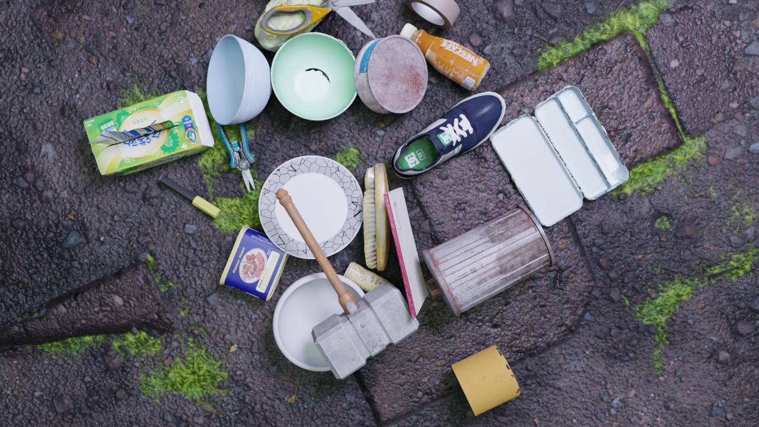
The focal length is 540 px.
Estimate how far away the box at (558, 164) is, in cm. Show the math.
Opposite edges: (540, 102), (597, 198)
True size ≈ 20.5 cm
Size in the image = √((597 - 540)² + (198 - 102)²) = 112 px
Depth = focal length × true size / size in the image = 540 × 20.5 / 112 = 98.8 cm
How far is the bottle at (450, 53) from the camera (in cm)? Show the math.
Opposite edges: (401, 29), (482, 78)
True size ≈ 16.9 cm
Size in the image = √((482 - 401)² + (78 - 29)²) = 95 px
Depth = focal length × true size / size in the image = 540 × 16.9 / 95 = 96.1 cm
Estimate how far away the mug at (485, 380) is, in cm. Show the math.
Opposite edges: (474, 354), (499, 405)
True size ≈ 10.3 cm
Size in the image = √((499 - 474)² + (405 - 354)²) = 57 px
Depth = focal length × true size / size in the image = 540 × 10.3 / 57 = 97.6 cm
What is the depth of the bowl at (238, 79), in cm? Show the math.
Opposite edges: (231, 34), (231, 124)
True size ≈ 15.6 cm
Size in the image = 124 - 34 = 90 px
Depth = focal length × true size / size in the image = 540 × 15.6 / 90 = 93.6 cm
